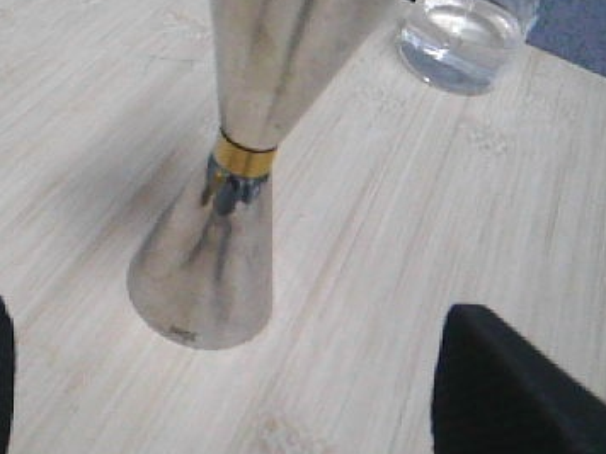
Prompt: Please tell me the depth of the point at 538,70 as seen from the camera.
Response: 372 millimeters

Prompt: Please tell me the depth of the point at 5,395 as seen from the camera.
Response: 106 millimeters

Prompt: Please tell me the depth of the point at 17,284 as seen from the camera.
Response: 216 millimeters

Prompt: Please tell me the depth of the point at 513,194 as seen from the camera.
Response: 303 millimeters

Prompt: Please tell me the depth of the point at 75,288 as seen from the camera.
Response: 221 millimeters

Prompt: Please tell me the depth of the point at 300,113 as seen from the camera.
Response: 184 millimeters

